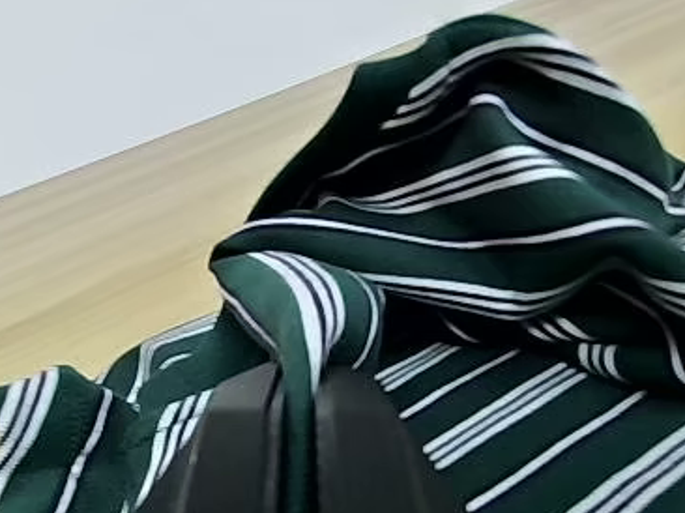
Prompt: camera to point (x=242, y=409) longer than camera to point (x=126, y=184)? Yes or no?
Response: No

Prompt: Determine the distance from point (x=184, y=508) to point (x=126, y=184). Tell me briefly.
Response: I'd say 19.8 in.

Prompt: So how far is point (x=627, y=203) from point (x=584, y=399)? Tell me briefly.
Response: Somewhere around 1.9 in.

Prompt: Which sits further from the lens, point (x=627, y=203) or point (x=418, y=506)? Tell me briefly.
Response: Looks like point (x=627, y=203).

